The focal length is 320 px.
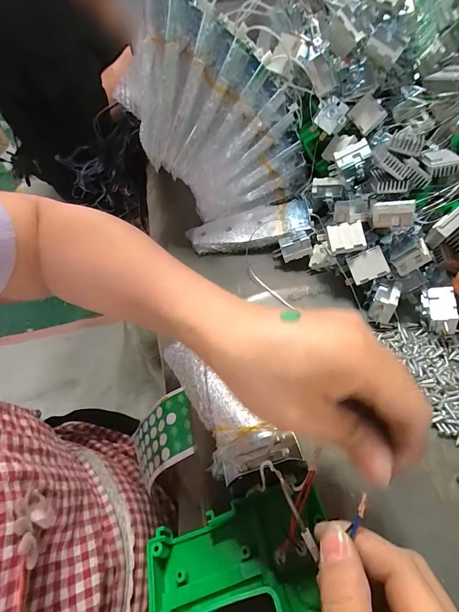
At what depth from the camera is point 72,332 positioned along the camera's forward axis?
1329 mm

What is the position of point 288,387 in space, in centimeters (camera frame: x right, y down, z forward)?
(2.7, 3.6, 14.1)

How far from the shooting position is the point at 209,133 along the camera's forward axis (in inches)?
14.06

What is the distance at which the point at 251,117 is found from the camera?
350 mm

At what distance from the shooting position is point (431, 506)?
0.220 m

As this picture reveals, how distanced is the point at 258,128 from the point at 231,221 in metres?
0.115

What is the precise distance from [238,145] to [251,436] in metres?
0.319

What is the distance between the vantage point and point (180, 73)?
322 mm

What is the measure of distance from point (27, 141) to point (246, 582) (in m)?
1.260

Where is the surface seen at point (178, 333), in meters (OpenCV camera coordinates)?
(-0.028, 0.015, 0.182)

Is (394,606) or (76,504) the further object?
(76,504)

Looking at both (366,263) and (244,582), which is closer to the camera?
(244,582)

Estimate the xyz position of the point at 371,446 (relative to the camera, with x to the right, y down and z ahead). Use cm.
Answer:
(6.7, 6.5, 14.5)

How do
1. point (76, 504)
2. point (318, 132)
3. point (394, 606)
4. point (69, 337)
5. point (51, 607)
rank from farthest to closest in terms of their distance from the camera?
1. point (69, 337)
2. point (318, 132)
3. point (76, 504)
4. point (51, 607)
5. point (394, 606)

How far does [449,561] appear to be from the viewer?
0.664 feet

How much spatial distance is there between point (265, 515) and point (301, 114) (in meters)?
0.442

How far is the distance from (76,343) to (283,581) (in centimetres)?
127.1

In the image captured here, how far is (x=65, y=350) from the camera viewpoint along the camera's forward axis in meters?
1.292

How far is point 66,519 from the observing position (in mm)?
225

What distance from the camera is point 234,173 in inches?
15.60

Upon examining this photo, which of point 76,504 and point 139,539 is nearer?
point 76,504

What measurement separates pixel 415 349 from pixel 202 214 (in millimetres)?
309

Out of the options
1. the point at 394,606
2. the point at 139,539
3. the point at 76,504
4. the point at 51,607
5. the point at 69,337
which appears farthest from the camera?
the point at 69,337
